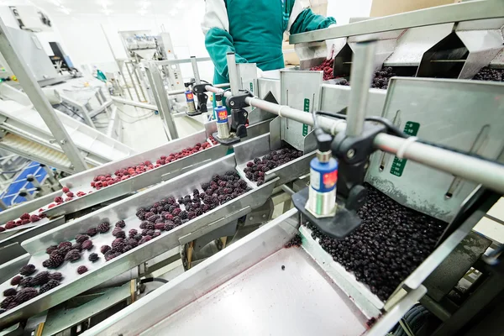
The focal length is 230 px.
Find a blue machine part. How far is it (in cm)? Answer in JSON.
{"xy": [323, 175], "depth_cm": 33.1}
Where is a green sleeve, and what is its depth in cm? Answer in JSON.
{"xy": [220, 49], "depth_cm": 97.3}
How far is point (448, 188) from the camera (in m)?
0.502
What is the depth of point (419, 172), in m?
0.544
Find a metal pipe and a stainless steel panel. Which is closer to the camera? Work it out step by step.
Metal pipe: at (359, 86), depth ≈ 30.7 cm
Stainless steel panel: at (299, 100), depth ≈ 82.6 cm
Depths: 30.7 < 82.6
Answer: metal pipe
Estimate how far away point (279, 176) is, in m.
0.786
